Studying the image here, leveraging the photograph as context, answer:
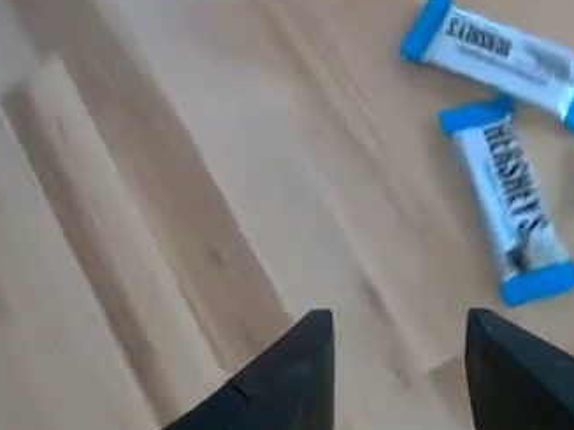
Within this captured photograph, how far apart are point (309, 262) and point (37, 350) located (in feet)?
0.521

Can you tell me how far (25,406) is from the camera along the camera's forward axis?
32.1cm

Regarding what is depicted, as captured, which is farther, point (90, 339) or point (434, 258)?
point (90, 339)

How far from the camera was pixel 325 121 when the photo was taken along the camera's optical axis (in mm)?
289

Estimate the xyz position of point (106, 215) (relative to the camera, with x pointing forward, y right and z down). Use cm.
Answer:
(31.9, -9.6, 0.0)

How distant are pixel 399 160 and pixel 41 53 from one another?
214 millimetres

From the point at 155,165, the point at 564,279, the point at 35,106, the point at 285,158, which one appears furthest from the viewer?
the point at 35,106

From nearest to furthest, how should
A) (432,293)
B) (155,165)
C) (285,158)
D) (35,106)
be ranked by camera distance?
(432,293)
(285,158)
(155,165)
(35,106)

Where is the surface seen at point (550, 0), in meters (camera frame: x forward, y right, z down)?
(0.262, 0.126, -0.103)

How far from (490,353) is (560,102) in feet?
0.653

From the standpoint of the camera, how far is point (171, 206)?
0.309 meters

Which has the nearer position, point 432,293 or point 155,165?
point 432,293

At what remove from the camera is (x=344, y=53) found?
0.950ft

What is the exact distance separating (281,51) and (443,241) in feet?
0.420

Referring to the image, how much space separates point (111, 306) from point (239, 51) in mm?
150

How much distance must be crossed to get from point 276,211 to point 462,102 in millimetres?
106

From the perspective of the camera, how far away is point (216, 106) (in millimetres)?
307

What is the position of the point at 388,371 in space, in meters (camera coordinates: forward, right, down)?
(0.266, 0.049, 0.075)

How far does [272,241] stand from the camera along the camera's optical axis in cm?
29.0

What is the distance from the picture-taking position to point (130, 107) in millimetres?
322

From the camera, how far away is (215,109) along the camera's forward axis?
12.09 inches

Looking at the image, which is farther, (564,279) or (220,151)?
(220,151)

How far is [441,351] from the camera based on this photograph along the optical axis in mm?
259
